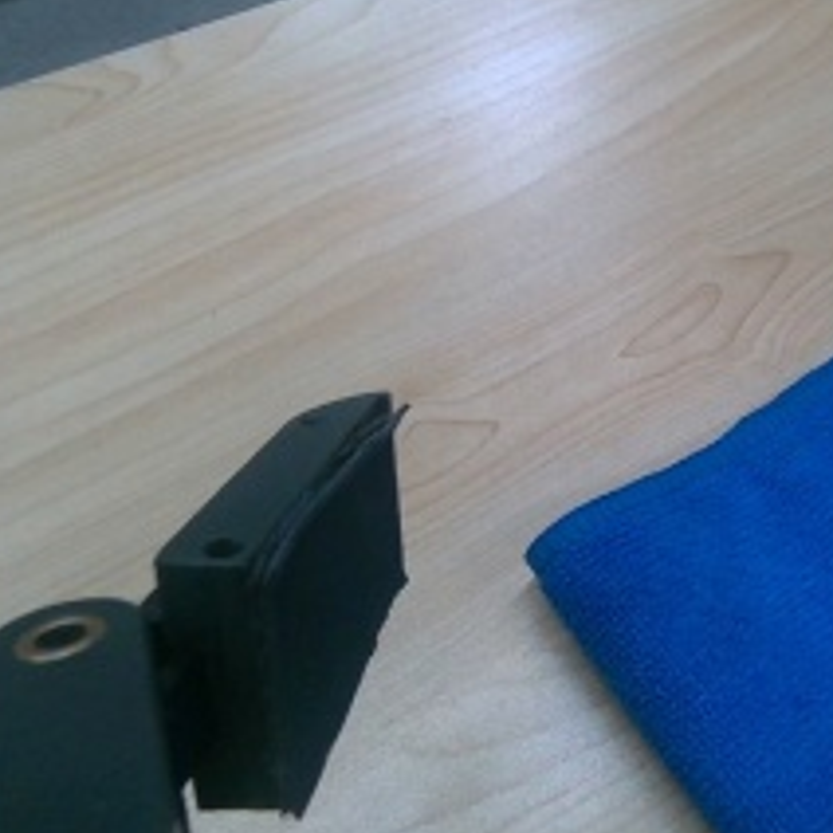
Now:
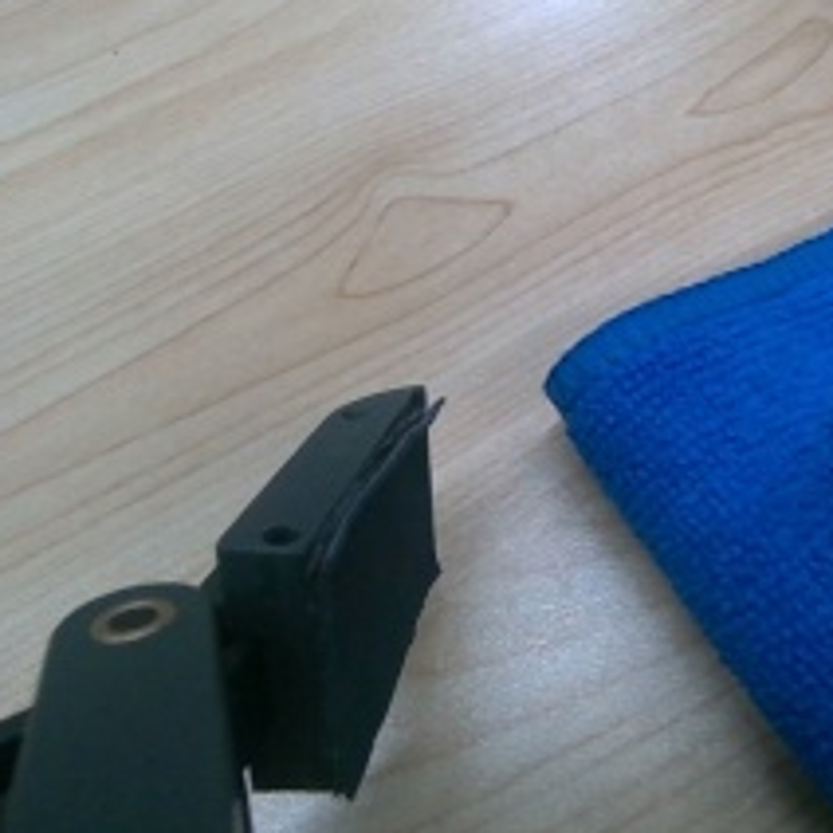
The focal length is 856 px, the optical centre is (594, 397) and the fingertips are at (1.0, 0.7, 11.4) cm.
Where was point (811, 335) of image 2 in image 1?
[700, 517]
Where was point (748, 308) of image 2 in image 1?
[658, 500]
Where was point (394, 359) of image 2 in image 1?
[419, 537]
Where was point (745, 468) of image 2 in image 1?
[654, 608]
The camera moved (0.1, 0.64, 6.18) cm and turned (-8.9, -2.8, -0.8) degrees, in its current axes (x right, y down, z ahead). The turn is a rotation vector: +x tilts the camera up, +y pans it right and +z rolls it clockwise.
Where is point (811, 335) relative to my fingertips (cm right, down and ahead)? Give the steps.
Match in image 1: (700, 517)
Lens distortion: small
Corrected for the turn = (700, 517) rotated by (8.9, 2.8, 0.8) degrees = (741, 385)
Disparity in x = 741 - 811 = -70 px
Pixels from centre = 741 - 594 = 147 px
Depth = (focal length * move right - pixels from centre * move ahead) / disparity = (856 * 0.1 - 147 * 6.18) / (-70) = (85.6 - 908.46) / (-70) = -822.86 / (-70) = 11.8 cm
Right of the camera = (x - centre x) * depth / focal length = (811 - 594) * 11.8 / 856 = 3.0 cm
Down from the camera = (y - centre y) * depth / focal length = (335 - 397) * 11.8 / 856 = -0.9 cm
Offset = (right, down, depth) - fingertips = (3.0, -0.9, 11.8) - (1.0, 0.7, 11.4) = (2.0, -1.6, 0.4) cm
Would closing now pinch that exact spot? maybe
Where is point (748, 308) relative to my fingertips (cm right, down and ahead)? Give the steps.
Match in image 1: (658, 500)
Lens distortion: small
Corrected for the turn = (658, 500) rotated by (8.9, 2.8, 0.8) degrees = (699, 368)
Disparity in y = 368 - 308 = 60 px
Pixels from centre = 368 - 397 = -29 px
Depth = (focal length * move down - pixels from centre * move ahead) / disparity = (856 * 0.64 - (-29) * 6.18) / 60 = (547.84 - (-179.22)) / 60 = 727.06 / 60 = 12.1 cm
Right of the camera = (x - centre x) * depth / focal length = (748 - 594) * 12.1 / 856 = 2.2 cm
Down from the camera = (y - centre y) * depth / focal length = (308 - 397) * 12.1 / 856 = -1.3 cm
Offset = (right, down, depth) - fingertips = (2.2, -1.3, 12.1) - (1.0, 0.7, 11.4) = (1.2, -2.0, 0.7) cm
Would closing now pinch that exact spot? maybe
